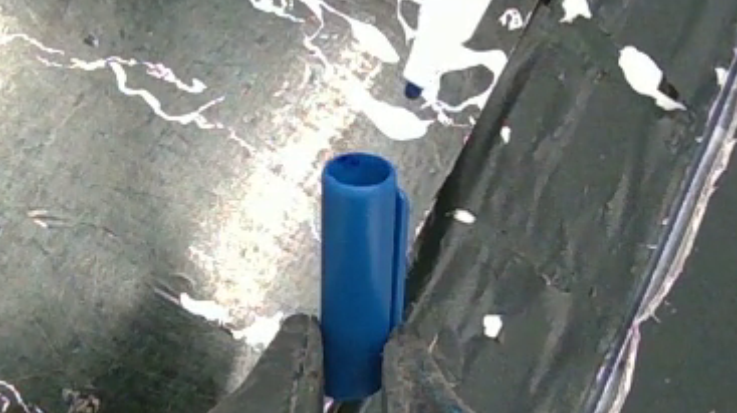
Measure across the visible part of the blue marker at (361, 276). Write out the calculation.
Real size ≈ 1.3 cm
Endpoints: (322, 276), (404, 276)
Apparent size = 404 − 322 = 82 px
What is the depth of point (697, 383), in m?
0.255
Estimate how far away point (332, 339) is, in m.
0.137
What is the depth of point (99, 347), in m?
0.193
